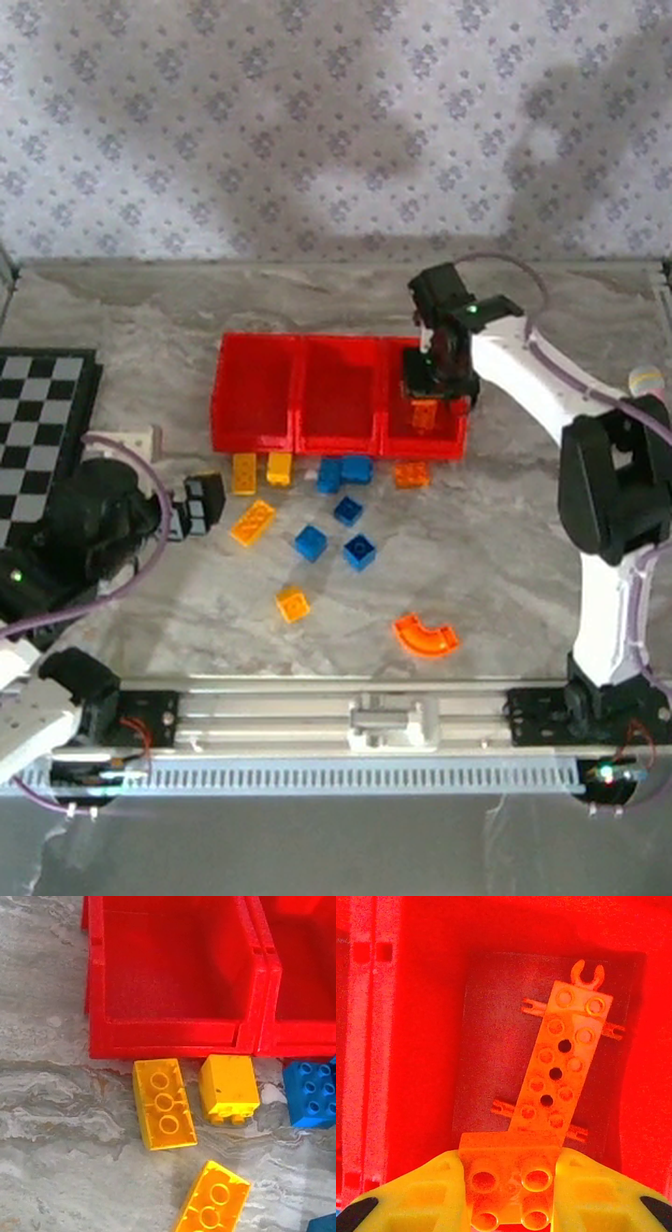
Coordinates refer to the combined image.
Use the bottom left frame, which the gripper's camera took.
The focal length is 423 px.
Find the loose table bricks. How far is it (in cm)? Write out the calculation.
Pixel: (208, 1219)
Opposite edges: (183, 1208), (234, 1230)
Size in the image = √((234 - 183)² + (1230 - 1208)²) = 56 px
Real size ≈ 3.4 cm
Distance = focal length × real size / size in the image = 423 × 3.4 / 56 = 25.7 cm
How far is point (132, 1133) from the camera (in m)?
0.294
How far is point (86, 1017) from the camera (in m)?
0.333
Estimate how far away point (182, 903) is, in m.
0.392
